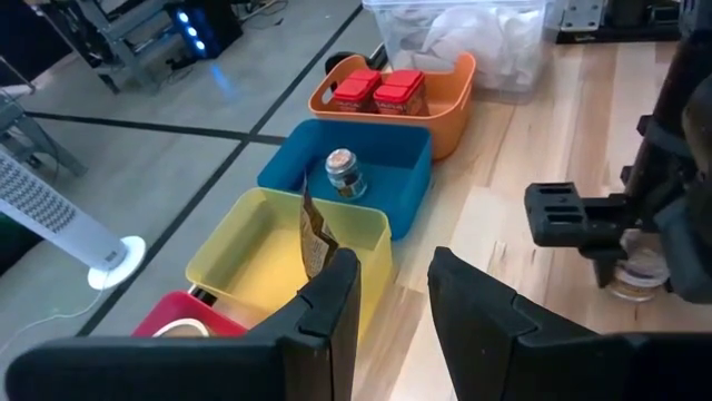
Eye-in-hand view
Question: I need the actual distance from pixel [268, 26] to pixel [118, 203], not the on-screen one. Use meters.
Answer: 2.498

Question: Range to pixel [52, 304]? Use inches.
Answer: 73.1

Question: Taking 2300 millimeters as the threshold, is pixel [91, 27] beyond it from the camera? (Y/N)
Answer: Y

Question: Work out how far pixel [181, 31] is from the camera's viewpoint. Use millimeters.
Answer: 3523

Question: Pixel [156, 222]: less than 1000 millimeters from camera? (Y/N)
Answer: N

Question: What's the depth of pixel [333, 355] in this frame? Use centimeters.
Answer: 6.1

